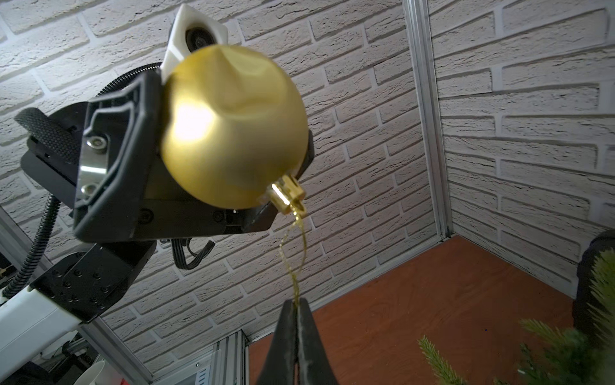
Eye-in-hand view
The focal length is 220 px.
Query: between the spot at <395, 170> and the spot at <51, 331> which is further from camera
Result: The more distant is the spot at <395, 170>.
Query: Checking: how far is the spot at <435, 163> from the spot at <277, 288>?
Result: They're about 23.5 inches apart.
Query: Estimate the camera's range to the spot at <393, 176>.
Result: It's 26.0 inches away.
